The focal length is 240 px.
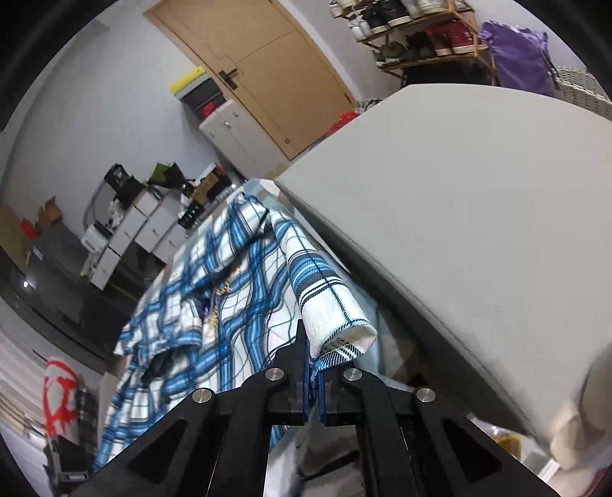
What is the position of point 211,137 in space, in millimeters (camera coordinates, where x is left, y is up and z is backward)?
(615, 770, -1179)

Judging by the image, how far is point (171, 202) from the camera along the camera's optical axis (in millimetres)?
1416

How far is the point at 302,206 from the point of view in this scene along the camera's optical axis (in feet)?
0.964

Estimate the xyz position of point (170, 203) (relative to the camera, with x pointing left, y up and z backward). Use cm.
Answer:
(100.3, 42.4, -139.2)

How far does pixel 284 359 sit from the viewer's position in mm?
90

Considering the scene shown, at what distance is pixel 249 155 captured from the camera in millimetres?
1317

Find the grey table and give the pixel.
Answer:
(477, 213)

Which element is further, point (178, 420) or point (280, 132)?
point (280, 132)

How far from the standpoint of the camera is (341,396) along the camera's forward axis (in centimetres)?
7.4

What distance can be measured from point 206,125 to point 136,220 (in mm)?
794

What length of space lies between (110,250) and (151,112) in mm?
1090

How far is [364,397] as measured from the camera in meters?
0.068

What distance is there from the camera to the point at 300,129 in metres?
1.716

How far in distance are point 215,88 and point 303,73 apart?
76.6 cm

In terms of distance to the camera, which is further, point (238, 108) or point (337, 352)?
point (238, 108)

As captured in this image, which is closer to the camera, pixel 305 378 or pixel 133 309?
pixel 305 378

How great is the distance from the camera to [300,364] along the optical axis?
0.087m

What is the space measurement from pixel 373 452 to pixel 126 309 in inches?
85.71
